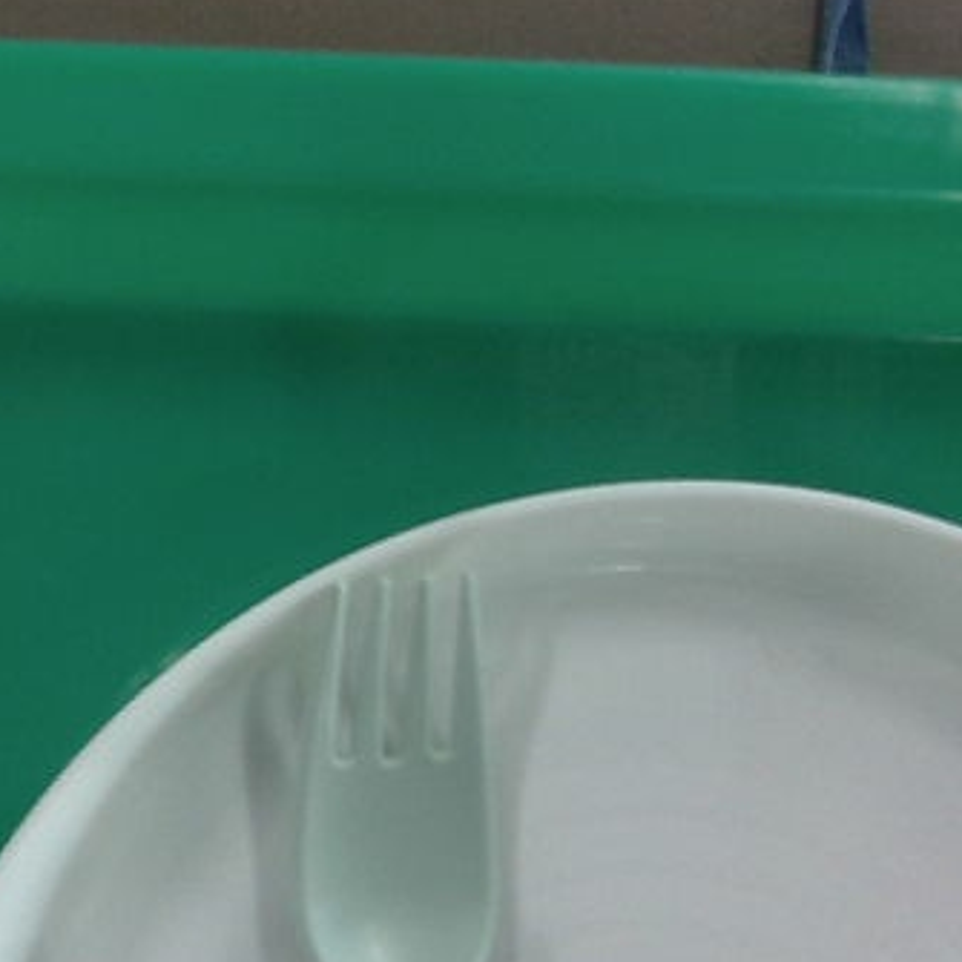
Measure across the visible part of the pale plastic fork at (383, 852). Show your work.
Actual size: about 2.4 cm
Edges: (302, 852), (492, 852)
Size in the image = 492 - 302 = 190 px
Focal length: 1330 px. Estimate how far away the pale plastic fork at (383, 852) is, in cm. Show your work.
Distance from the camera = focal length * actual size / size in the image = 1330 * 2.4 / 190 = 16.8 cm
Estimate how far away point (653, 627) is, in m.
0.167
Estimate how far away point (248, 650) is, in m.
0.152
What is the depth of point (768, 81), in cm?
14.1
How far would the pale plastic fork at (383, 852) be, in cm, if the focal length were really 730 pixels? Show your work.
Distance from the camera = focal length * actual size / size in the image = 730 * 2.4 / 190 = 9.2 cm
